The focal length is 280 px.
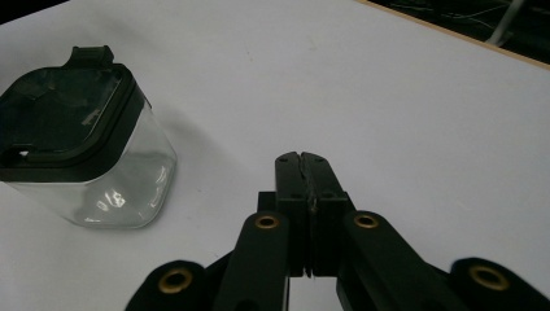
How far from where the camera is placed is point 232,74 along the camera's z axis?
0.299 metres

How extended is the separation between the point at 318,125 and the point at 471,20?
177.9cm

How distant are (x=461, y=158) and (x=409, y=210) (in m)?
0.068

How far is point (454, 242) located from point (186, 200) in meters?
0.187

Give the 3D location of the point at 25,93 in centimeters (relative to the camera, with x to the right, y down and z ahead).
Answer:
(-14.3, -3.5, 16.1)

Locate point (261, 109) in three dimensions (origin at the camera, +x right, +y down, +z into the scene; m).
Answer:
(-0.012, -0.043, 0.265)

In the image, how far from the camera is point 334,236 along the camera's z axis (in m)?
0.079

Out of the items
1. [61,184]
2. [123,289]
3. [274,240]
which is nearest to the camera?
[274,240]

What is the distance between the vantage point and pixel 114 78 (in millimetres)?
165

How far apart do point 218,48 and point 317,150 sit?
18.6 centimetres

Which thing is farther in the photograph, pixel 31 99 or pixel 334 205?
pixel 31 99

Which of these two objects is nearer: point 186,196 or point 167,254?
point 167,254

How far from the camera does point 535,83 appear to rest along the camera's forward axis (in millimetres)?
268

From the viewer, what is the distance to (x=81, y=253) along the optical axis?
191mm

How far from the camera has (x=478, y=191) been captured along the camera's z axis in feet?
0.665

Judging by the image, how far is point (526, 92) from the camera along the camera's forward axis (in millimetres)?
260

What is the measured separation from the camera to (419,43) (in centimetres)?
31.6

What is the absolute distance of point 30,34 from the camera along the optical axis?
372 mm

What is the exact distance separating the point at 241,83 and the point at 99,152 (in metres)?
0.174

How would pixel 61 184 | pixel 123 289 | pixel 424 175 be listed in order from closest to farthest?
pixel 61 184 → pixel 123 289 → pixel 424 175

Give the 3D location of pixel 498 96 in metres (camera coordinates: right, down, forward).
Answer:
(0.208, -0.054, 0.259)

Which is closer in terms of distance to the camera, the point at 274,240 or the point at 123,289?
the point at 274,240

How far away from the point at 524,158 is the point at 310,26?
0.842 feet
